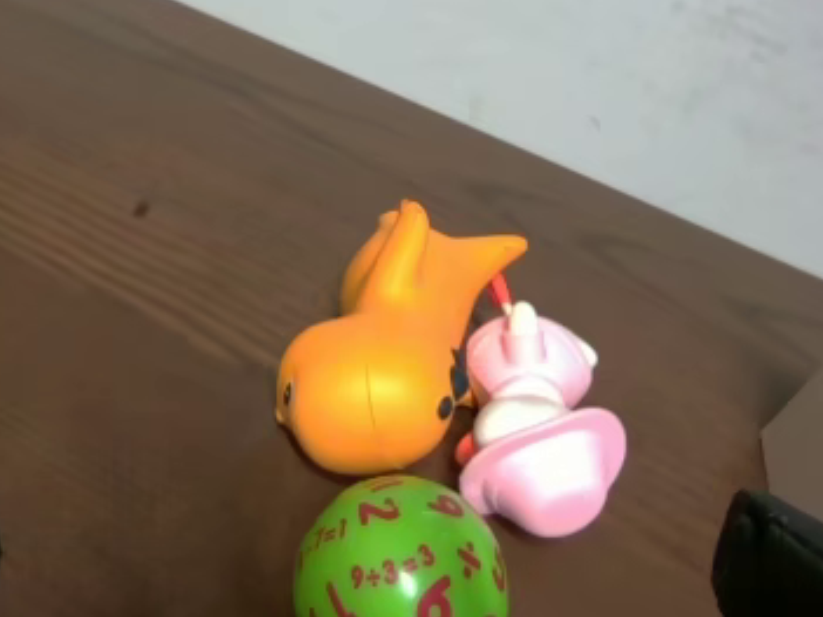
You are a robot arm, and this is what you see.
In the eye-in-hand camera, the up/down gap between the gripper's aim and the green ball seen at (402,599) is 10cm down.
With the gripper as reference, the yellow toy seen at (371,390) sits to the right.
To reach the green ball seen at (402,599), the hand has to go right.
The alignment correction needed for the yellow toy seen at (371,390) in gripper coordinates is 1cm right and 9cm down.
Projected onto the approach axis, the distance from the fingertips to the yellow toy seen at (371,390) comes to 16cm.
